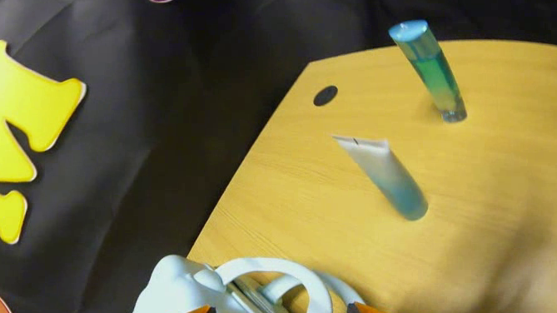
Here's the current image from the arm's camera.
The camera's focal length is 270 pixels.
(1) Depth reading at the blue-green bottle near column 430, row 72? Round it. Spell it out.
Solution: Twenty-one centimetres
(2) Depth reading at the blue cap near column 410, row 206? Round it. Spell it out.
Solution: Twenty-one centimetres
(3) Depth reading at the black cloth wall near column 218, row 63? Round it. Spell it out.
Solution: Forty-seven centimetres
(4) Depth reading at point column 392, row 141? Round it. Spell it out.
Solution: Thirty-one centimetres
